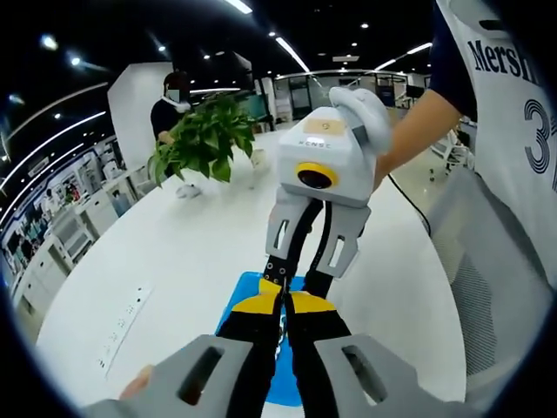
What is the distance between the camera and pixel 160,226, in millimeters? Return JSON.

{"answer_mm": 518}

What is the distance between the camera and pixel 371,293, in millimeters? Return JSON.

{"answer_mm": 240}

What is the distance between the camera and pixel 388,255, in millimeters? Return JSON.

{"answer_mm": 292}

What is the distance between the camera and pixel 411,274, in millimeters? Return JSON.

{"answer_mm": 244}

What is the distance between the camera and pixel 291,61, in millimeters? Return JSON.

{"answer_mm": 4276}

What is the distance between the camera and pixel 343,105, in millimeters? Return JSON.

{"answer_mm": 112}

